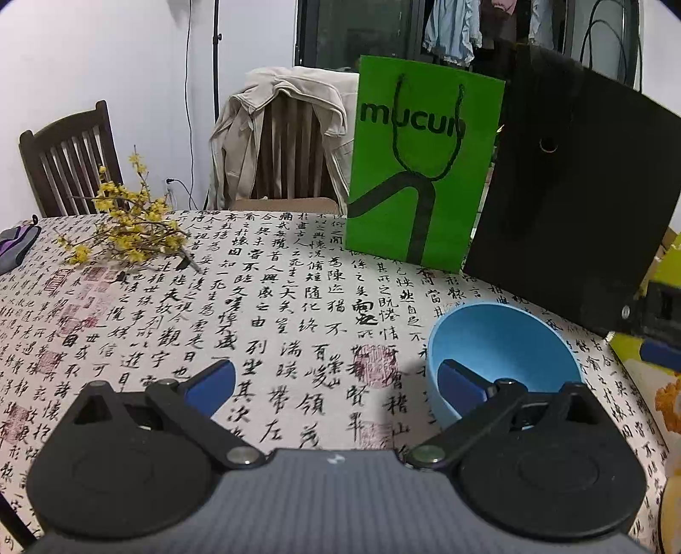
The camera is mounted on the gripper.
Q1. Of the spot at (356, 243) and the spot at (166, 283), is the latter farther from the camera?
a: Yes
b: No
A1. b

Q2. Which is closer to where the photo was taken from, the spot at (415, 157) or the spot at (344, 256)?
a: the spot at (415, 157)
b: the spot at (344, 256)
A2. a

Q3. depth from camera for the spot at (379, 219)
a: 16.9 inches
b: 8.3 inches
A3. a

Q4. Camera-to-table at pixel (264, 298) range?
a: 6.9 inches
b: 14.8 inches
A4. b

